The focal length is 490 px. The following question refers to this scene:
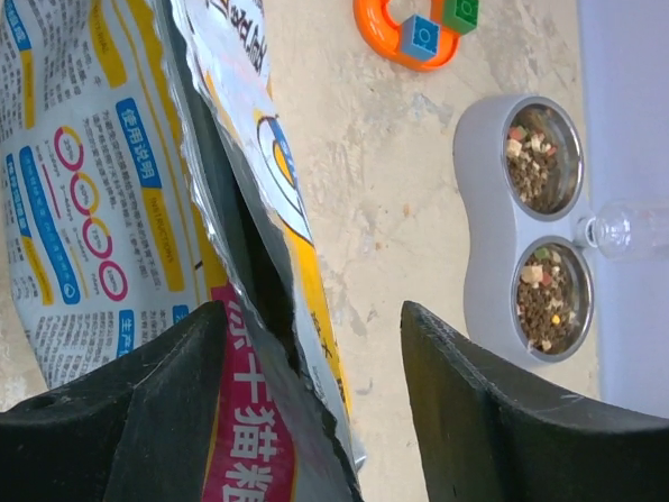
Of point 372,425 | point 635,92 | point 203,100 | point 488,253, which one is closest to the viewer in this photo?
point 203,100

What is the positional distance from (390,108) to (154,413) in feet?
1.477

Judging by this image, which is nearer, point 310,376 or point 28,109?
point 310,376

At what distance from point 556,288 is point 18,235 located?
0.509m

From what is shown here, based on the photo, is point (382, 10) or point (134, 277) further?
point (382, 10)

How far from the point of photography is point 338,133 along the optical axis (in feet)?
1.507

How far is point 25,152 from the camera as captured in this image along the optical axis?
8.11 inches

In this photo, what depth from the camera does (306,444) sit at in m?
0.146

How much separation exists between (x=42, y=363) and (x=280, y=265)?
163mm

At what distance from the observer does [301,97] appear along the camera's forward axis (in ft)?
1.447

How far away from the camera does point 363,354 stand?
0.463 metres

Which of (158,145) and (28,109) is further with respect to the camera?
(28,109)

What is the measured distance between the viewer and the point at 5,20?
0.673ft

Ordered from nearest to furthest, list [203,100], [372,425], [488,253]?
[203,100] < [372,425] < [488,253]

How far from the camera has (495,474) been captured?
0.239ft

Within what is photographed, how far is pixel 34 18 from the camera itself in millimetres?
193

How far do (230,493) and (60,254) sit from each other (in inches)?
5.00

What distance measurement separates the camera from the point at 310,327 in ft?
0.410

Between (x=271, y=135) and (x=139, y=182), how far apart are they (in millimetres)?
67

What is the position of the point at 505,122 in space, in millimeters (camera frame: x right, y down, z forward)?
(173, -130, 500)

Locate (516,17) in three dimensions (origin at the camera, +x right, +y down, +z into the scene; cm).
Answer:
(21.9, -28.2, 59.3)

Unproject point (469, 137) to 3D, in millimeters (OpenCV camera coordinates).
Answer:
(143, -120, 521)

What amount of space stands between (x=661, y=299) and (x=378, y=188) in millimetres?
395
